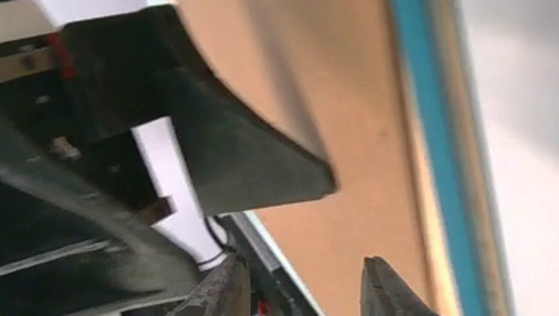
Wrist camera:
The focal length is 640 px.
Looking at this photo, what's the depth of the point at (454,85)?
About 17.9 cm
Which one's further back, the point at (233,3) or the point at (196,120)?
The point at (233,3)
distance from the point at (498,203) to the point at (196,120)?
About 15.3 cm
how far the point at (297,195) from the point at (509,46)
About 13.9 cm
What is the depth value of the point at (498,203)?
About 18.0 cm
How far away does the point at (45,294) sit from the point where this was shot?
About 21.8 cm
